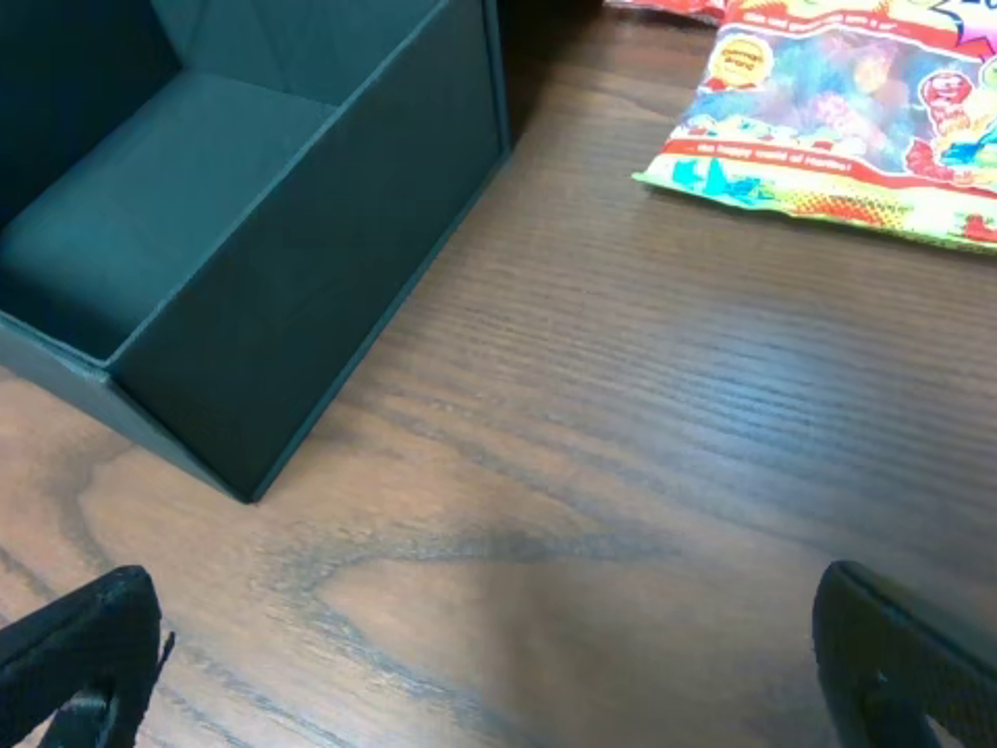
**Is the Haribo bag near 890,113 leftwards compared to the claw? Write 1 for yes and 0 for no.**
0

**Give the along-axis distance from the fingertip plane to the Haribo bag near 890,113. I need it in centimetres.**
19 cm

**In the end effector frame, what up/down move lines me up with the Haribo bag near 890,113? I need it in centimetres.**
6 cm up

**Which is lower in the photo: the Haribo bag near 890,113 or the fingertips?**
the fingertips

